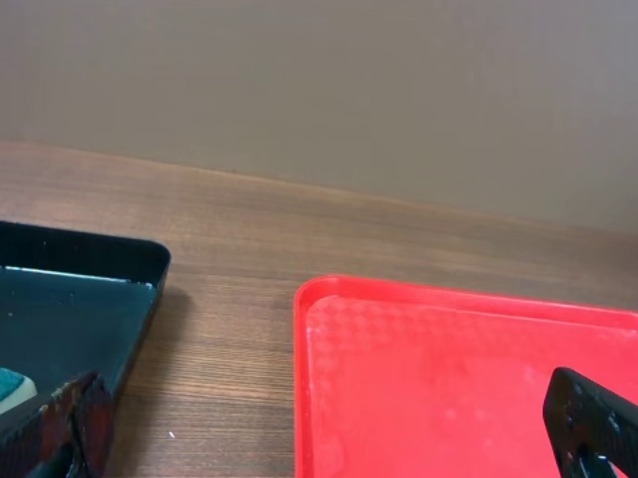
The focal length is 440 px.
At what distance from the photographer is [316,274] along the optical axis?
1.408ft

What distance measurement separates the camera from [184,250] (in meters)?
0.421

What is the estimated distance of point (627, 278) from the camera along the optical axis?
54.7 cm

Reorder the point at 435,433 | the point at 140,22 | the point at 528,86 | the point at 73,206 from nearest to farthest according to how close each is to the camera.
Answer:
1. the point at 435,433
2. the point at 73,206
3. the point at 140,22
4. the point at 528,86

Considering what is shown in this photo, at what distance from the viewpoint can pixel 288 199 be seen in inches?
21.86

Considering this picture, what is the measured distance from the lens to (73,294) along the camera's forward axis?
341mm

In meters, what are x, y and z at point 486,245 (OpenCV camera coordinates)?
(0.215, 0.008, 0.552)

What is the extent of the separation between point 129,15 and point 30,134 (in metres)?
0.210

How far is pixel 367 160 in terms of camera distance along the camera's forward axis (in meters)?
0.608

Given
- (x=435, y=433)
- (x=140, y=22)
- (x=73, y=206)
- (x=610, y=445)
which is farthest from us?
(x=140, y=22)

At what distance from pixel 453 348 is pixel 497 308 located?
3.37 inches

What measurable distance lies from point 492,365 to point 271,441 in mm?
198

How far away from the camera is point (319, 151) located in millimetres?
598

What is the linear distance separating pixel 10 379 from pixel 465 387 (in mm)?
300

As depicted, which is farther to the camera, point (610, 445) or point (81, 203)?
point (81, 203)

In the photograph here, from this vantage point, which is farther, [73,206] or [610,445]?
[73,206]

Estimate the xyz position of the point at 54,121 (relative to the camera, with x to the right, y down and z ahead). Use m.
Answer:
(-0.338, -0.150, 0.561)

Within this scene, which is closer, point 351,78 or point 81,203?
point 81,203

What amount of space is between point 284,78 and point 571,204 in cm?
47.3

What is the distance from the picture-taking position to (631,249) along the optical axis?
0.629 meters

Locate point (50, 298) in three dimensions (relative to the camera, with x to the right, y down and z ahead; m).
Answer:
(-0.204, 0.045, 0.333)

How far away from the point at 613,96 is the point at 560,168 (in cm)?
11.3

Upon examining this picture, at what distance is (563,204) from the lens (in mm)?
660
